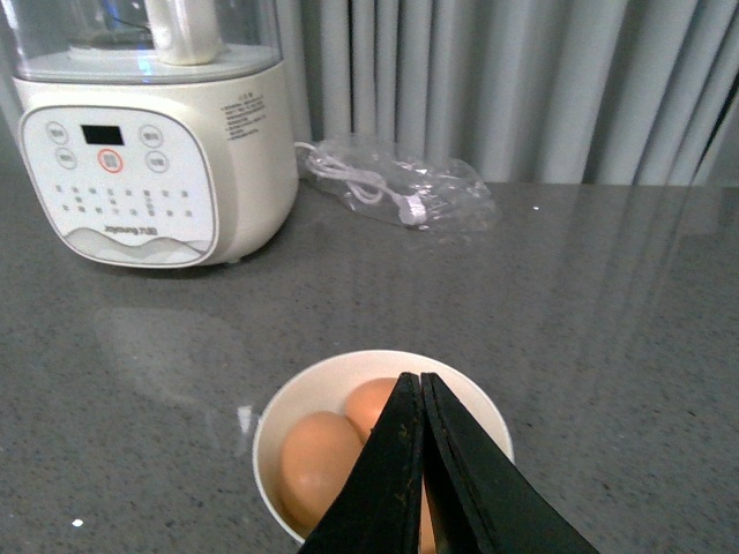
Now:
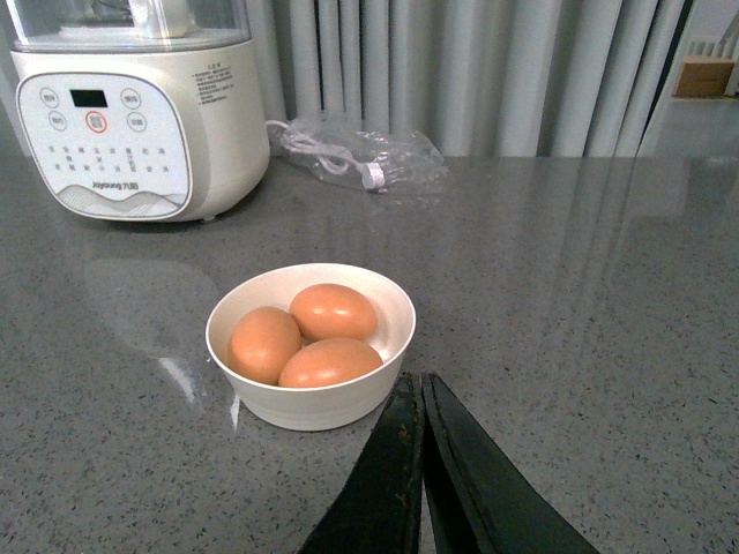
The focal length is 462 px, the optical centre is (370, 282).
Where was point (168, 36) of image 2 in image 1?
[193, 62]
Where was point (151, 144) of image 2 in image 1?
[173, 187]
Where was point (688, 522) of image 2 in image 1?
out of view
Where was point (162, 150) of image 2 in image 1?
[185, 193]
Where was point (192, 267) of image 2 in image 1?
[218, 327]
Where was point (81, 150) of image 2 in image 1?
[92, 191]
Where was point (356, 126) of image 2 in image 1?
[390, 150]
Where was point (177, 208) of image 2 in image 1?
[200, 255]
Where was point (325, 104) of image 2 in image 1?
[355, 123]
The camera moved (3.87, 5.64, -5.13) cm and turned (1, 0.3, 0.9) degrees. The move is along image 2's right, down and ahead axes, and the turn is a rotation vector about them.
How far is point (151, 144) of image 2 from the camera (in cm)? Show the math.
In image 1: (173, 187)
Lens distortion: small
Corrected for the turn = (173, 187) rotated by (-1, -0.3, -0.9) degrees = (169, 198)
Shift in y = 198 − 144 = 54 px
Pixels from centre = 198 − 282 = -84 px
Depth = (focal length × move down − pixels from centre × move ahead) ÷ shift = (462 × 5.64 − (-84) × (-5.13)) ÷ 54 = (2605.68 − 430.92) ÷ 54 = 2174.76 ÷ 54 = 40.3 cm
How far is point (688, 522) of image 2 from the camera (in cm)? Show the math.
In image 1: out of view, so can't triangulate
Depth by eye ≈ 20.7 cm
